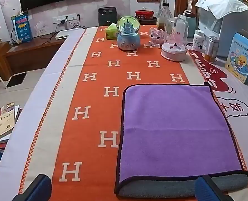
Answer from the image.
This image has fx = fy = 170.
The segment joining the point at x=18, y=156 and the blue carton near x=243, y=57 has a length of 822 millimeters.
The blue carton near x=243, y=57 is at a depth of 542 millimeters.
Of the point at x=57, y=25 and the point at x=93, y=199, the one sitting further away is the point at x=57, y=25.
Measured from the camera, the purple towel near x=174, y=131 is 404 millimeters away.
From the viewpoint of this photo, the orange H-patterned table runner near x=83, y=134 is 411 millimeters away.
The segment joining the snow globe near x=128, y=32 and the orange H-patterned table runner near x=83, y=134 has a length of 499 millimeters.
